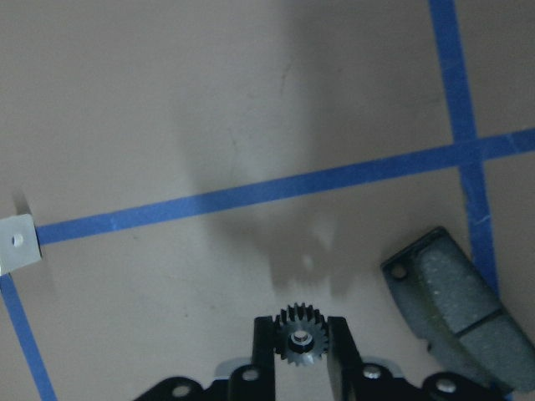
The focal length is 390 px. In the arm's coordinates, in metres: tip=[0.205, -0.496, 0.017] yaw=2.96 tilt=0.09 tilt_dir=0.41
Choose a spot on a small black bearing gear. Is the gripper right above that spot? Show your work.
Small black bearing gear: pixel (301, 341)
Where the gripper would land: (299, 340)
Gap right in the image ~ 0.001 m
Gap up in the image ~ 0.007 m
Image right, in the arm's axes = (cos(yaw), sin(yaw)) = (cos(2.96), sin(2.96)) = (-0.984, 0.181)
Image up, in the arm's axes = (-sin(yaw), cos(yaw)) = (-0.181, -0.984)
Move = gap right * image right + gap up * image up = 0.001 * (-0.984, 0.181) + 0.007 * (-0.181, -0.984) = (-0.002, -0.007) m
New position = tip + move = (0.205, -0.496) + (-0.002, -0.007) = (0.203, -0.503) m
Distance to move = sqrt((-0.002)**2 + (-0.007)**2) = 0.007 m
Lined up (within 0.02 m)? 0.007 < 0.02, so yes
